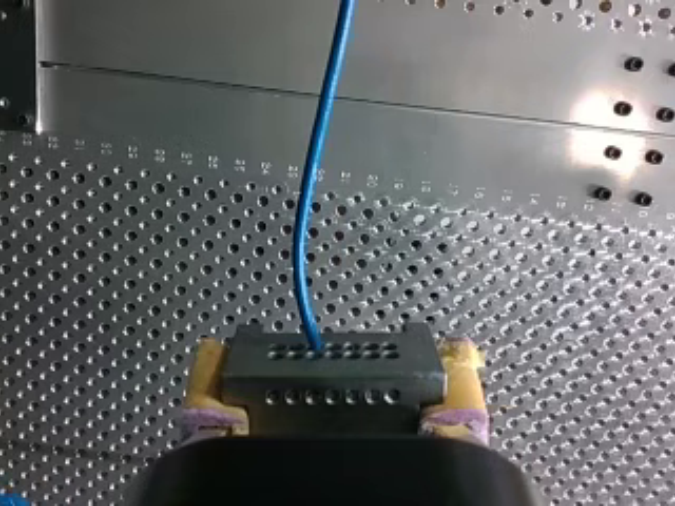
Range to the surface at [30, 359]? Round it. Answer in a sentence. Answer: From the lens, the surface at [30, 359] is about 21 inches away.
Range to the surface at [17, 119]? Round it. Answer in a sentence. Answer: From the lens, the surface at [17, 119] is about 18 inches away.
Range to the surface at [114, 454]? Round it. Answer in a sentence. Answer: From the lens, the surface at [114, 454] is about 21 inches away.
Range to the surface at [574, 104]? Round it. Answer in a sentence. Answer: From the lens, the surface at [574, 104] is about 18 inches away.
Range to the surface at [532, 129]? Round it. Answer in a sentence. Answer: From the lens, the surface at [532, 129] is about 18 inches away.
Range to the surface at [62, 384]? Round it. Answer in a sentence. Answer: From the lens, the surface at [62, 384] is about 21 inches away.
